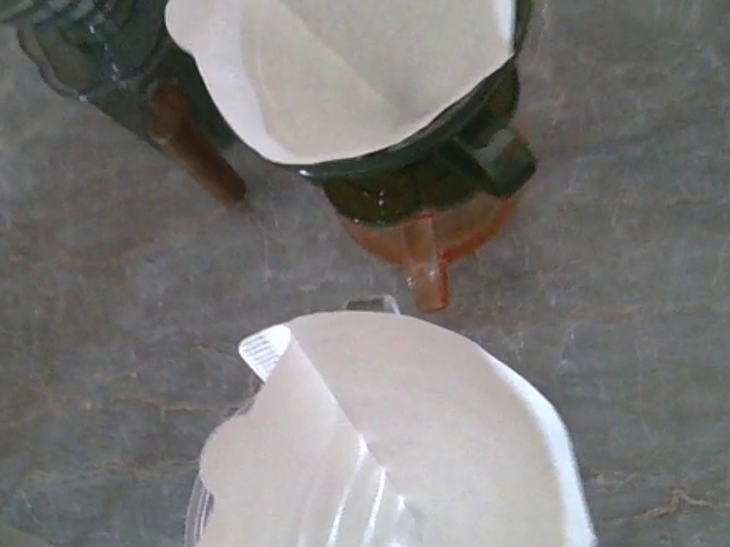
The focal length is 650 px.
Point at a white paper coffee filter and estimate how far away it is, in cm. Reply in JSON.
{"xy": [345, 463], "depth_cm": 18.4}
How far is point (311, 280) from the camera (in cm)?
37.5
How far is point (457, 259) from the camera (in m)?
0.35
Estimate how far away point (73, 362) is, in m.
0.43
